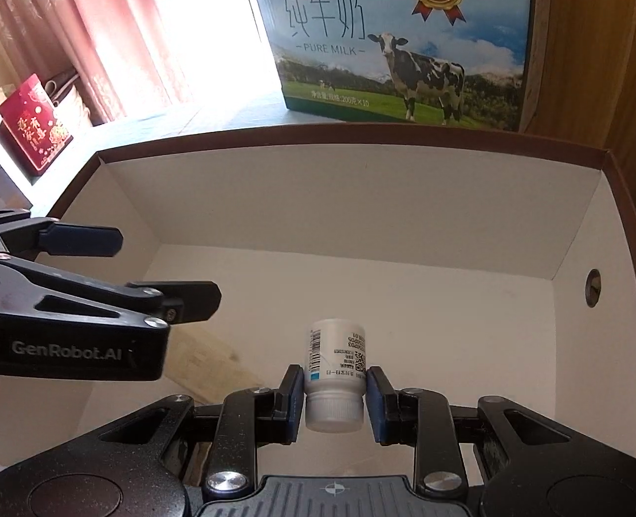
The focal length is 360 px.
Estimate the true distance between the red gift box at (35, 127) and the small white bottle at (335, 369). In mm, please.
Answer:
My estimate is 709 mm.
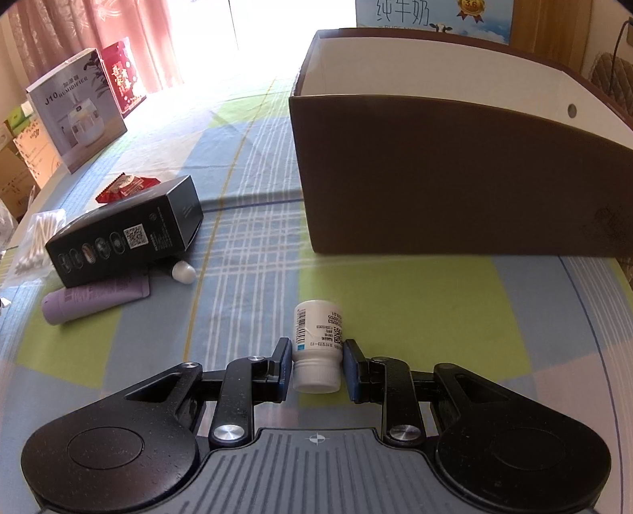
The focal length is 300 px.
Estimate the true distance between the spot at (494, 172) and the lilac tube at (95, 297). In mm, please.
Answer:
My estimate is 301 mm.
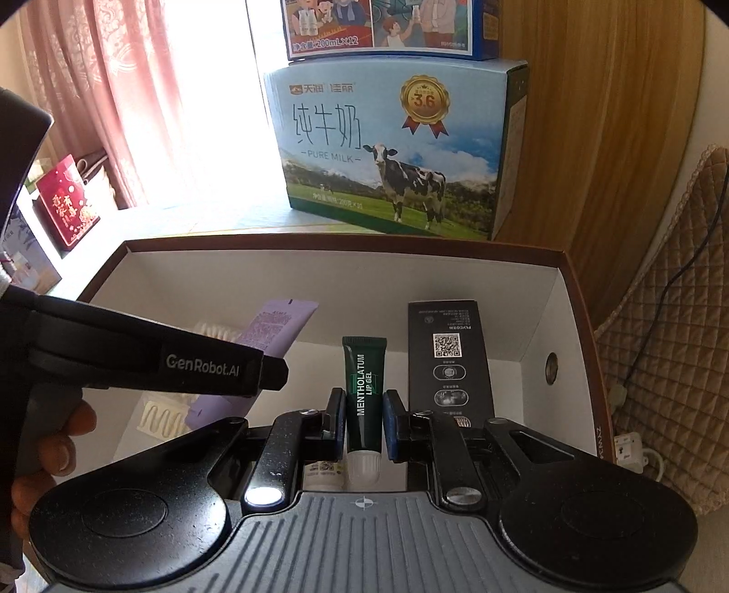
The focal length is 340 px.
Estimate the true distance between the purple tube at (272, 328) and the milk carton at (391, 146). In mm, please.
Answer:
My estimate is 221 mm.
